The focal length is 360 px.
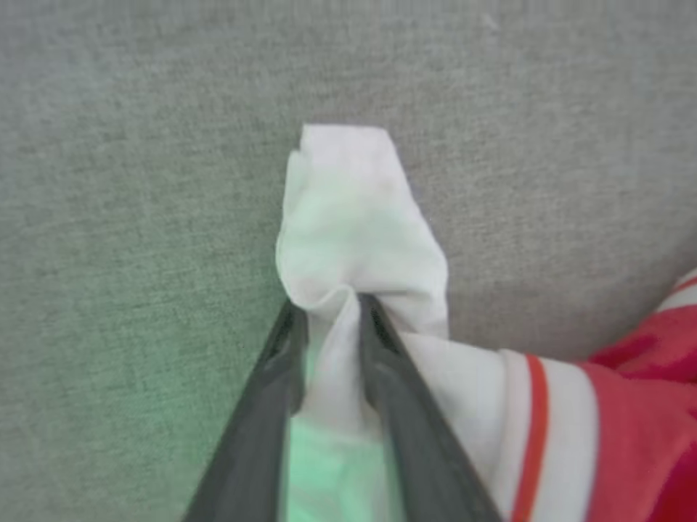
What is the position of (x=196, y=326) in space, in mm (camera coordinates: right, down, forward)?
(-39, 17, 91)

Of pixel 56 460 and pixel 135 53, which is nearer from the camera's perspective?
pixel 135 53

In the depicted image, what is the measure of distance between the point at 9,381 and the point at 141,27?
9.9cm

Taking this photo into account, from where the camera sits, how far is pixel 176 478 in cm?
10.4

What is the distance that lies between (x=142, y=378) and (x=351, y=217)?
71mm

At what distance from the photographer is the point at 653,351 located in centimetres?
9.2

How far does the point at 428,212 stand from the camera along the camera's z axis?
0.297 ft

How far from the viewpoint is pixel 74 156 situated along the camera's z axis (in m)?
0.079

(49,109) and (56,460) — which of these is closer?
(49,109)

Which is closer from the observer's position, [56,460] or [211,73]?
[211,73]

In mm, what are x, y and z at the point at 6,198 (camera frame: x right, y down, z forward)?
(-83, -15, 80)

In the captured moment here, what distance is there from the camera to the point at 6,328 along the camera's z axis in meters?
0.087

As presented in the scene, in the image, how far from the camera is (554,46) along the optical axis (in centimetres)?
8.3

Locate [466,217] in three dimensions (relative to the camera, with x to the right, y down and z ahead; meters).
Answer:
(0.030, -0.011, 0.092)

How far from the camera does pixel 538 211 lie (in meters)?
0.093

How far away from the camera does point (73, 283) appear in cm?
8.6

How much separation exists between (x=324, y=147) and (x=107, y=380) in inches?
3.32

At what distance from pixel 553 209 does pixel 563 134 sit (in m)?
0.019

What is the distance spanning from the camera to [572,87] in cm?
8.6

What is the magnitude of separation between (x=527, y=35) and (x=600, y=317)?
7.8cm

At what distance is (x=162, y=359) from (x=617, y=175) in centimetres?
12.9
